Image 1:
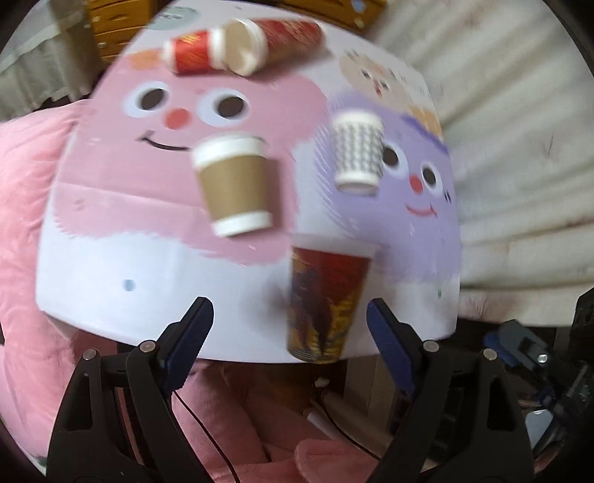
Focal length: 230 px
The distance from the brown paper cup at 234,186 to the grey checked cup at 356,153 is fifteen centimetres.
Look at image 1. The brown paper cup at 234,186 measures six centimetres across.
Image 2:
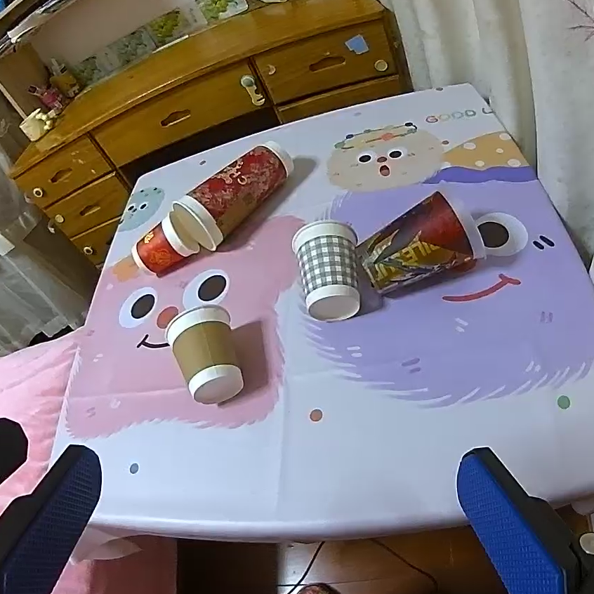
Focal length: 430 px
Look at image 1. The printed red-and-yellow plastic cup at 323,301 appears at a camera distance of nineteen centimetres.
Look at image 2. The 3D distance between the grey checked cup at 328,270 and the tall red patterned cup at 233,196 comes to twenty-two centimetres.
